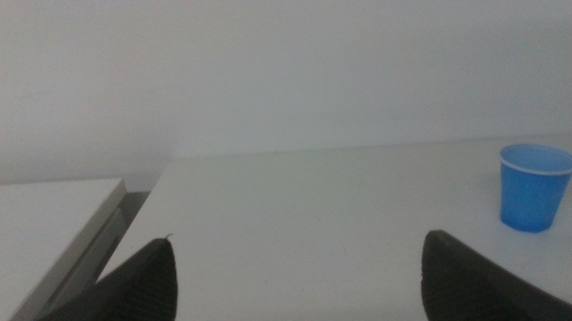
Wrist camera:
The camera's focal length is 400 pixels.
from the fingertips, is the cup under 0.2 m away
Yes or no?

no

